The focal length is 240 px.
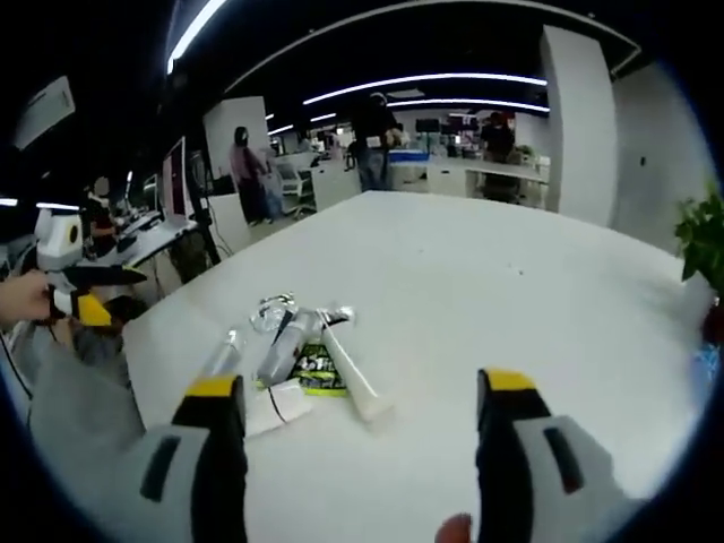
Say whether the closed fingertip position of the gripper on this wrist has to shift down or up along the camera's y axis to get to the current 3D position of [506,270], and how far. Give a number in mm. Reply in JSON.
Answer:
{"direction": "up", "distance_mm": 54}

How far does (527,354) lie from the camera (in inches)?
9.33

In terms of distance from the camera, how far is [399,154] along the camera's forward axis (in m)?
2.486

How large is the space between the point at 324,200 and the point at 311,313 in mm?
2881

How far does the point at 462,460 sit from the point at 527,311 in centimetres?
25.4

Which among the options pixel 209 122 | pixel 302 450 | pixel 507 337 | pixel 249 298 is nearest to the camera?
pixel 302 450

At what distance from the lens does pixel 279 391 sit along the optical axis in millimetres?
214

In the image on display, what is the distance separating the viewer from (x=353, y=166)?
2.494 meters

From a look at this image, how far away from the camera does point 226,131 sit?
130.98 inches

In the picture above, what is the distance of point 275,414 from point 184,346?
0.245 m

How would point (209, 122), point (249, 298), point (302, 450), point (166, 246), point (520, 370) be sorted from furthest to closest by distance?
point (209, 122), point (166, 246), point (249, 298), point (520, 370), point (302, 450)

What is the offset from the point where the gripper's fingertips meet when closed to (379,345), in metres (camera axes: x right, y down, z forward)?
(0.014, 0.042, 0.170)

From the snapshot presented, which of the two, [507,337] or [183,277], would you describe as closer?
[507,337]

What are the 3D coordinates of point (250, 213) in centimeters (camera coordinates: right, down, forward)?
(-175.5, -91.7, 344.3)

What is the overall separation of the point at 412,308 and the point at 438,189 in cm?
207.5

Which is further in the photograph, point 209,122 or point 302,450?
point 209,122

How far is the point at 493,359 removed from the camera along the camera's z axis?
0.246m

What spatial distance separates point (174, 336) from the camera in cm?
33.5

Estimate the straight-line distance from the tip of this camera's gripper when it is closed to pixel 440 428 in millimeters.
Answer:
135

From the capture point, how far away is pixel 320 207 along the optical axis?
10.182ft

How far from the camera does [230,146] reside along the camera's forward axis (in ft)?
11.357

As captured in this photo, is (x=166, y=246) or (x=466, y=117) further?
(x=466, y=117)

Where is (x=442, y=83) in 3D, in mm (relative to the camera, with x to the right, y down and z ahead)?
(1843, -4181, 3823)

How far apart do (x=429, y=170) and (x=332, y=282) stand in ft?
6.725

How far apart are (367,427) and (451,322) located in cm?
18.8

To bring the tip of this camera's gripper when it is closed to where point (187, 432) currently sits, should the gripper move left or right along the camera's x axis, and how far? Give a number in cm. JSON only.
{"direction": "left", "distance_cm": 6.9}

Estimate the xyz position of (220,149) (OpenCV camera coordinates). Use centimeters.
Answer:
(-261.6, -225.2, 344.6)
